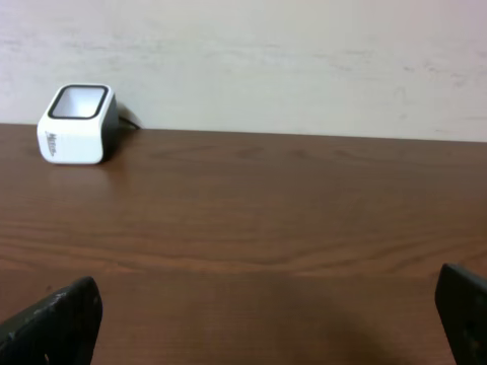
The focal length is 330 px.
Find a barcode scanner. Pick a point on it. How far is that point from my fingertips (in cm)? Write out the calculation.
Where the fingertips would meet: at (260, 301), depth: about 9.5 cm
Barcode scanner: at (78, 124), depth: about 44.7 cm
Forward = object depth - fingertip depth = 44.7 - 9.5 = 35.2 cm
Right of the fingertips: about -24.9 cm
Down from the fingertips: about -11.3 cm
Distance = sqrt(forward^2 + right^2 + down^2) = sqrt(35.2^2 + (-24.9)^2 + (-11.3)^2) = 44.6 cm
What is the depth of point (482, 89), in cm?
57.3
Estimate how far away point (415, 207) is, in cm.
42.5
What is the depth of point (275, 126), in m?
0.60
